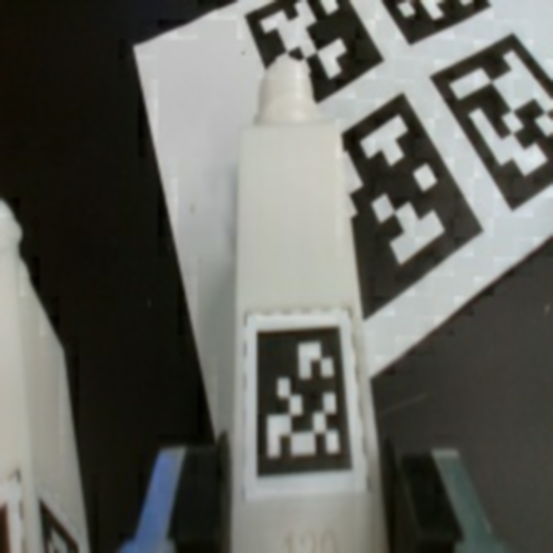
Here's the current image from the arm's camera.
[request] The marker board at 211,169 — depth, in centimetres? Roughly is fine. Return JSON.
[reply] {"value_cm": 15}
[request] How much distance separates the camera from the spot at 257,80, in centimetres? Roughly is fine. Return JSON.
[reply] {"value_cm": 17}
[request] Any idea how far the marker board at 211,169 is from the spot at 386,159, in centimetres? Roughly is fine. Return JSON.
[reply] {"value_cm": 7}
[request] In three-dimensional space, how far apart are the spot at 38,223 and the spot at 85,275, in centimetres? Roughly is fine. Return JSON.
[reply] {"value_cm": 3}
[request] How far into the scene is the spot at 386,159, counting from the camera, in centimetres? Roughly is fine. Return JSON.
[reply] {"value_cm": 15}
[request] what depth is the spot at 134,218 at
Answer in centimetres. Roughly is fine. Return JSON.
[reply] {"value_cm": 15}
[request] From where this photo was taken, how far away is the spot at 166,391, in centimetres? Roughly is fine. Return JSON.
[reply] {"value_cm": 12}
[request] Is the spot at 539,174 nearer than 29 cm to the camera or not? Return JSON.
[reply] {"value": true}
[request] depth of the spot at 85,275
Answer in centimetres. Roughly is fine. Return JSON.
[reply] {"value_cm": 14}
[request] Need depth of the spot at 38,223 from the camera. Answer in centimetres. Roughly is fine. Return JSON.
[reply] {"value_cm": 15}
